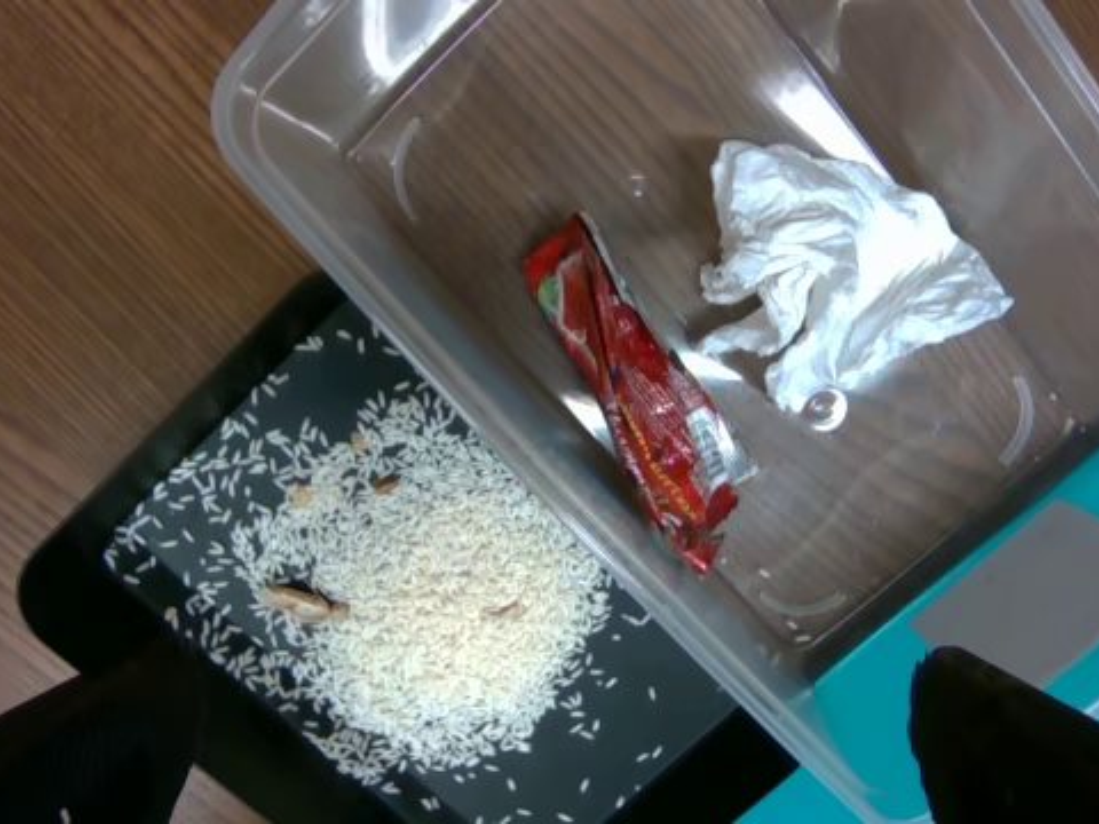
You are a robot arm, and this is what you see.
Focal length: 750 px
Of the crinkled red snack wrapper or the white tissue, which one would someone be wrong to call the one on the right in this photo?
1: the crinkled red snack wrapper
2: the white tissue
1: the crinkled red snack wrapper
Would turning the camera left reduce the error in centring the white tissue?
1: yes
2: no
2: no
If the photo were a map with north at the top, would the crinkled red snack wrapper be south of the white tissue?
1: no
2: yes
2: yes
